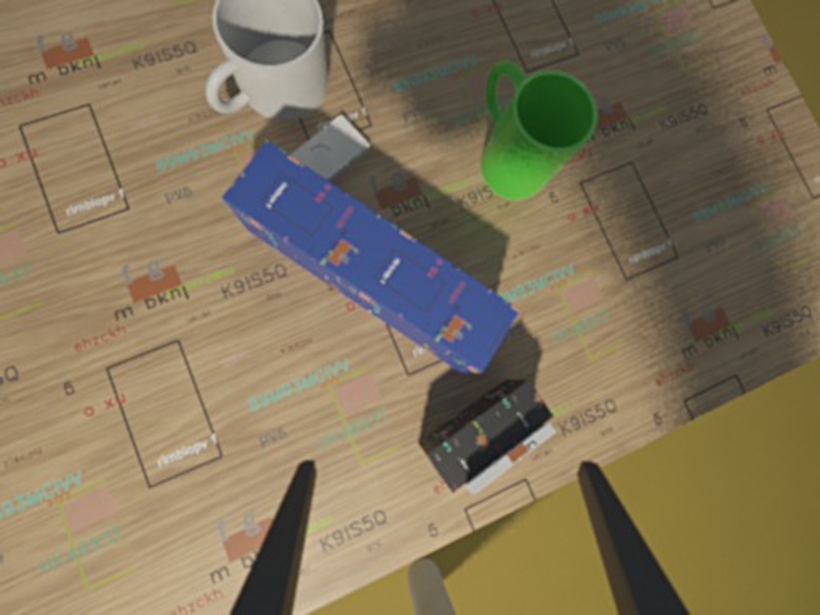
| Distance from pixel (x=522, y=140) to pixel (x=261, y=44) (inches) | 10 inches |
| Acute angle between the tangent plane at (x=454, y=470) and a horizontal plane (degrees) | 0 deg |
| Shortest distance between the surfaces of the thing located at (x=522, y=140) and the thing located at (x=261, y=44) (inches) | 5 inches |
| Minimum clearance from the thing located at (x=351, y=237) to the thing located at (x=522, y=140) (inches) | 4 inches |
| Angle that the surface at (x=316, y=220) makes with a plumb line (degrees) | 90 deg |
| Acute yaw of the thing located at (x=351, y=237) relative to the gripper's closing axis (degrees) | 33 deg |
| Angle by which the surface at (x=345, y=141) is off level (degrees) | 0 deg |
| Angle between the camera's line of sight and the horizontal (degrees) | 80 deg |
